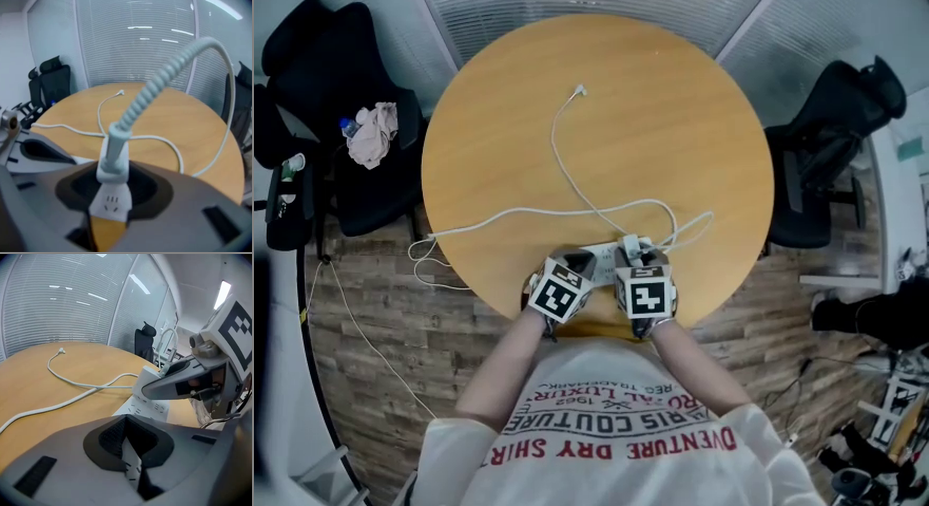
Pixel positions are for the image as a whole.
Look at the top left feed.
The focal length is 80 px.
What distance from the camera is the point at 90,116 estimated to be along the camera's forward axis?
0.284m

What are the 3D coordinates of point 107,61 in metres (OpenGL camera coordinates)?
(-0.166, 0.622, -0.626)

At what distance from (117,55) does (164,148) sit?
808mm

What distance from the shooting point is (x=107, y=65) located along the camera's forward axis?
652mm

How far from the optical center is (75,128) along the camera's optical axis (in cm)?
23.5

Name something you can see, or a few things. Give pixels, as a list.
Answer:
- charger [113, 164]

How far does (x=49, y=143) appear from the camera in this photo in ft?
0.305

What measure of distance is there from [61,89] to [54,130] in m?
0.879

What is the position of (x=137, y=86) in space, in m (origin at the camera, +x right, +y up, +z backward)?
(0.101, 0.320, -0.608)

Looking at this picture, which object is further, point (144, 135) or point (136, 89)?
point (136, 89)

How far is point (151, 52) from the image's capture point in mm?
516

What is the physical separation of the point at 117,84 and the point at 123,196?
753mm

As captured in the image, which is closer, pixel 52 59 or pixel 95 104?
pixel 95 104

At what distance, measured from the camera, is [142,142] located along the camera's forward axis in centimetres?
20.5

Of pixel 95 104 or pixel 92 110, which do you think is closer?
pixel 92 110

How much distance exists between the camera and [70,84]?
852 millimetres

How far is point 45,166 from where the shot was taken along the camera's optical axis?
66 mm

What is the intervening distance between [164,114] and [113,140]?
0.951ft
